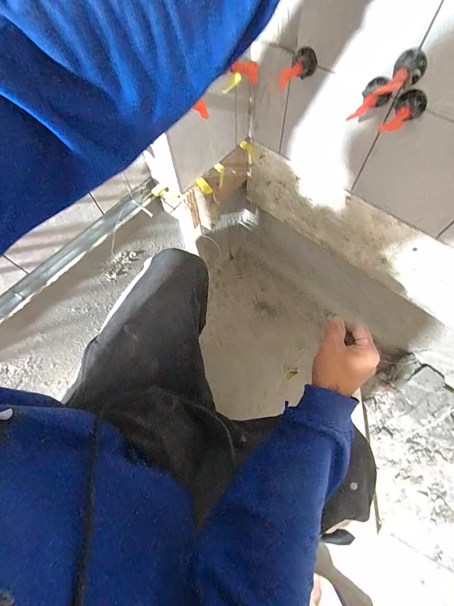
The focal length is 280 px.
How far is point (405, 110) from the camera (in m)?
0.319
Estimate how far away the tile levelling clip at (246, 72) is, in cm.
38.8
